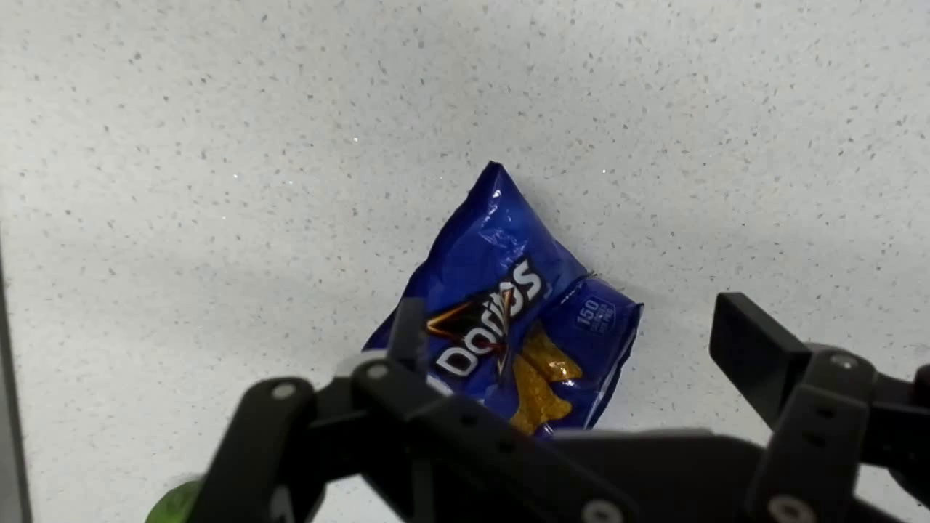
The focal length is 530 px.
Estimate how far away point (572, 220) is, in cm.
28.8
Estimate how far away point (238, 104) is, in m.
0.262
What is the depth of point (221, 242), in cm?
29.0
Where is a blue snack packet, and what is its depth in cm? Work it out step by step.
Position in the image: (531, 325)
Opposite edges: (431, 248), (616, 381)
Apparent span = √((616 - 431)² + (381 - 248)²) = 228 px
Real span ≈ 11.4 cm
Distance = focal length · real span / apparent span = 530 · 11.4 / 228 = 26.5 cm
